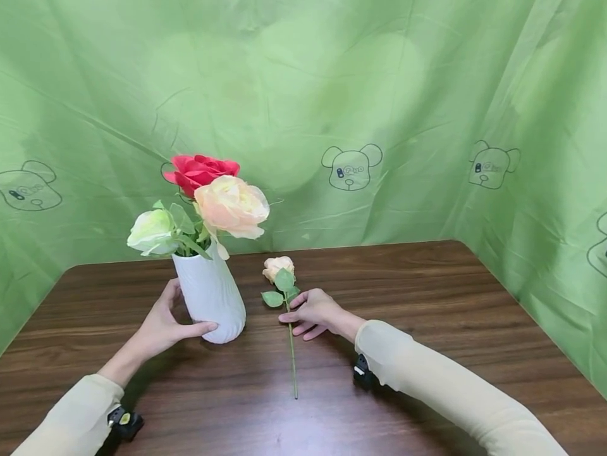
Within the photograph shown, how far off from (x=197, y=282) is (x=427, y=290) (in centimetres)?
47.6

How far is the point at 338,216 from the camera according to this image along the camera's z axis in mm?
688

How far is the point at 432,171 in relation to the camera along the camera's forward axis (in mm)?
636

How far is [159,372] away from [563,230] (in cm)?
72.1

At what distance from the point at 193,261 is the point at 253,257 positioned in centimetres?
35.7

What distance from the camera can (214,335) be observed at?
19.19 inches

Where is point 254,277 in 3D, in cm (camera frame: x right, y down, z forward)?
(-11.7, 13.0, 69.3)

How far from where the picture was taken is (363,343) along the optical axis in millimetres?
436

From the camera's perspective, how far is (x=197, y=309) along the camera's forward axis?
0.453 metres

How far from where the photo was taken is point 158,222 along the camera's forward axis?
0.356m

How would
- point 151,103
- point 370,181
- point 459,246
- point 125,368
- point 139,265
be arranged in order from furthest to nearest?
point 459,246, point 139,265, point 370,181, point 151,103, point 125,368

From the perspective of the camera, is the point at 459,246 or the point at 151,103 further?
the point at 459,246

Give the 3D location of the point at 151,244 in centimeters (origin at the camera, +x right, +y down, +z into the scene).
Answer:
(-18.1, 2.2, 34.7)

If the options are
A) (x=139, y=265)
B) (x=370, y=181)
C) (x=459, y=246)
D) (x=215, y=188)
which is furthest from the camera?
(x=459, y=246)

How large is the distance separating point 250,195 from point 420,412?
0.441 m

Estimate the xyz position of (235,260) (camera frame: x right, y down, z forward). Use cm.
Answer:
(-17.2, 9.1, 73.9)

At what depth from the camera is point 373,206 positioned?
0.675 m

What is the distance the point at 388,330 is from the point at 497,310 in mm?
303

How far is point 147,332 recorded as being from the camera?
1.424ft

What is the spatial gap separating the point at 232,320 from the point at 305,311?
130 mm

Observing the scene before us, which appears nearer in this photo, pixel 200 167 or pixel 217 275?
pixel 200 167

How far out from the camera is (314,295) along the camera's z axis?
0.544m
